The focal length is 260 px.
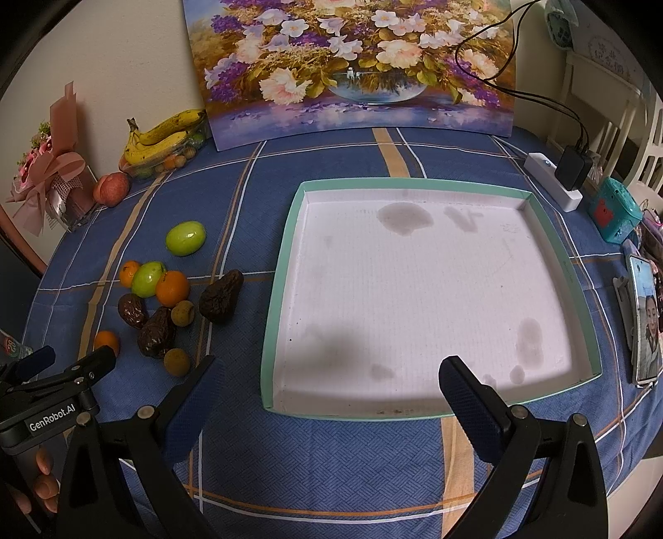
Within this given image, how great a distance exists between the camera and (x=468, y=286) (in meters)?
0.206

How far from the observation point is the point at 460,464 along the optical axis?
13.4 cm

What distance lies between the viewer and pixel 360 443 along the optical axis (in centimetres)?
15.5

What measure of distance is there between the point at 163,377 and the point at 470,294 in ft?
0.966

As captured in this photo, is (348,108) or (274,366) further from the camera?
(348,108)

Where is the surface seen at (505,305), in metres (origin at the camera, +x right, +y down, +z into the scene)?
(0.159, 0.019, 0.191)

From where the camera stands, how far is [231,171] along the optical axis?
347mm

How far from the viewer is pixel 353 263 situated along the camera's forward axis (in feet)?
0.763

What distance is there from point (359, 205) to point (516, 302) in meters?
0.195

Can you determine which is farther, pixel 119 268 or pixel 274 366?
pixel 119 268

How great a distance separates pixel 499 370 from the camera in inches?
6.46

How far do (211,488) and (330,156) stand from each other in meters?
0.407

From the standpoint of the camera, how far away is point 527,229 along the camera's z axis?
0.764ft

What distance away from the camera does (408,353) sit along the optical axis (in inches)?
7.24

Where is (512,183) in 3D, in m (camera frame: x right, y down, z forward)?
(0.265, -0.147, 0.278)

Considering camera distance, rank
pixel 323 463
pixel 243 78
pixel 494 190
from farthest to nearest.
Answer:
pixel 243 78 → pixel 494 190 → pixel 323 463

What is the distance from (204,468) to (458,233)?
324 mm

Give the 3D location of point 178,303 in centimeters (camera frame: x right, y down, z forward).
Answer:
(-14.6, 1.8, 21.3)

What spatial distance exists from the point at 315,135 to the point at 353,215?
0.223 metres

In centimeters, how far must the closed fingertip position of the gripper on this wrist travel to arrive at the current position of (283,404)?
7.9

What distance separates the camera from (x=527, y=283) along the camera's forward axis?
7.82 inches

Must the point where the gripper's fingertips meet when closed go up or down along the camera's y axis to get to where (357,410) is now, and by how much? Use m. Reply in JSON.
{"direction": "down", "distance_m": 0.055}

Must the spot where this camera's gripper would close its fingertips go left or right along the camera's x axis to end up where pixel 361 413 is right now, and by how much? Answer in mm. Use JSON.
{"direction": "right", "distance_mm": 21}

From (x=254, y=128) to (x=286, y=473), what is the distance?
48.7cm

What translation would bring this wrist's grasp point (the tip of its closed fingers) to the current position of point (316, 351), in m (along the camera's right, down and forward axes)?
(-0.012, 0.016, 0.065)

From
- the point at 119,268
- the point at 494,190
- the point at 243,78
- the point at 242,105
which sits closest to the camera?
the point at 494,190

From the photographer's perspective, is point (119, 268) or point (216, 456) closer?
point (216, 456)
